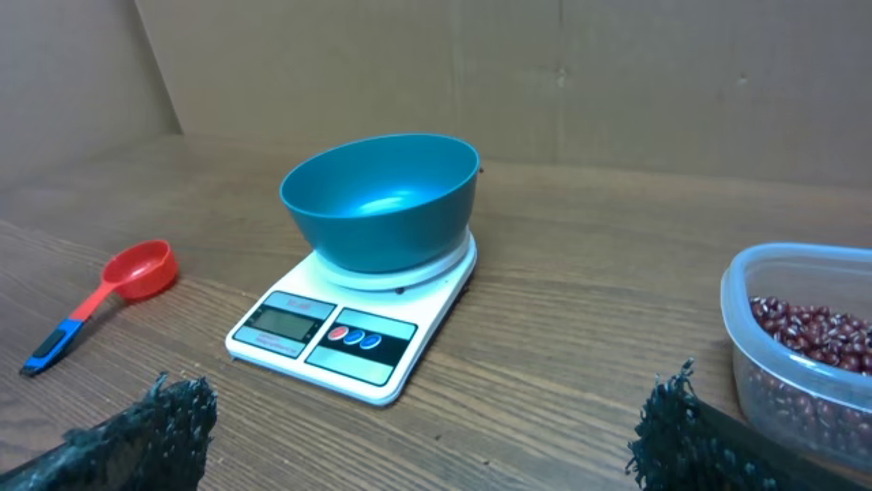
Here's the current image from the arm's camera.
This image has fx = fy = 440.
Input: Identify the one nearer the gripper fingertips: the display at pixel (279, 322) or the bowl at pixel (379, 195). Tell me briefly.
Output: Should be the display.
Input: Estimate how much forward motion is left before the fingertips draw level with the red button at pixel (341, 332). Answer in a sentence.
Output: The red button at pixel (341, 332) is 20.2 cm ahead.
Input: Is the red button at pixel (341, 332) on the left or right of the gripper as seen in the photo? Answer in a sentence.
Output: The answer is left.
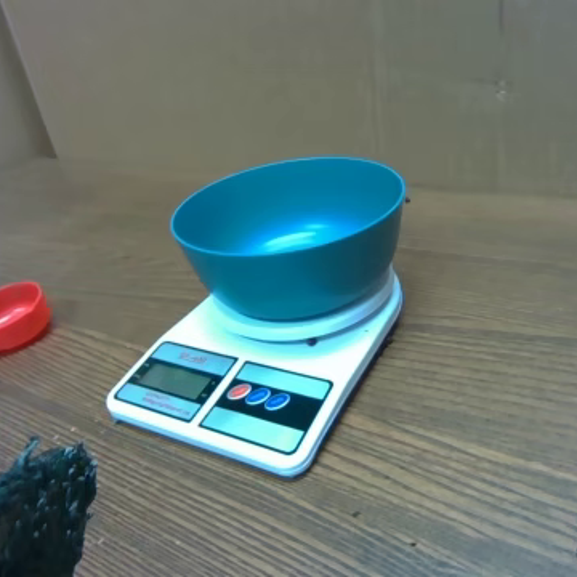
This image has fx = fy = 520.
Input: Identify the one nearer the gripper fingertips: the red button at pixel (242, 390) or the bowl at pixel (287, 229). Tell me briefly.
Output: Should be the red button.
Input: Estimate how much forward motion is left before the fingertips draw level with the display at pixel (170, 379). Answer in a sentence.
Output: The display at pixel (170, 379) is 22.0 cm ahead.
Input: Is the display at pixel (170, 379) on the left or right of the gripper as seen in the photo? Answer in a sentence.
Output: The answer is left.
